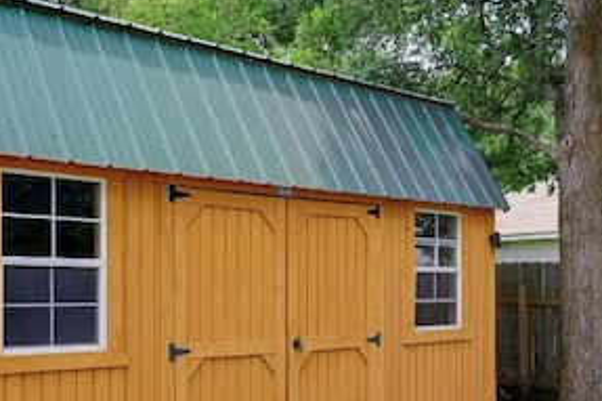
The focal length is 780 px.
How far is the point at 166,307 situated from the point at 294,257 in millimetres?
1105

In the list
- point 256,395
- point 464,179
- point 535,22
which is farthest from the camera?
point 535,22

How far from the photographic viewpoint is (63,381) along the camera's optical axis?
402cm

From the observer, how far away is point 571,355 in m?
7.77

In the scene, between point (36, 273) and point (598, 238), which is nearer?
point (36, 273)

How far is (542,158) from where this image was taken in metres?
11.3

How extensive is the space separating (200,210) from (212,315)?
65 centimetres

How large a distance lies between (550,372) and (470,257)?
3209 mm

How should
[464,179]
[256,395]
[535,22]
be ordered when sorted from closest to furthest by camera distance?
[256,395]
[464,179]
[535,22]

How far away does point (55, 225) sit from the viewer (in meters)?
4.13

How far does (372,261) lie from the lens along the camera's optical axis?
5841 mm

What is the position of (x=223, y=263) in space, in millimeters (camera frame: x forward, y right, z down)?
(4878, -493, 399)

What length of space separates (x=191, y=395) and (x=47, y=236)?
1.32 metres

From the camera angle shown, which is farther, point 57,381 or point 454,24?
point 454,24

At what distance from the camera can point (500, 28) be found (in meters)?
9.96

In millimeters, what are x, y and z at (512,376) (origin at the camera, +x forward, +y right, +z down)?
(9476, 2538, 2137)

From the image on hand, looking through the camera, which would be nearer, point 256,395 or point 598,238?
point 256,395

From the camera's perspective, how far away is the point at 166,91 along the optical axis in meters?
4.84

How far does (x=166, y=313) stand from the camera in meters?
4.53

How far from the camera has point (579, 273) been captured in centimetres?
775

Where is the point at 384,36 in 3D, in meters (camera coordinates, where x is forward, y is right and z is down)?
(9.38, 0.93, -1.85)

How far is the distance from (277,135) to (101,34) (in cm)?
130

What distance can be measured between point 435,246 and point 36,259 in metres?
3.51
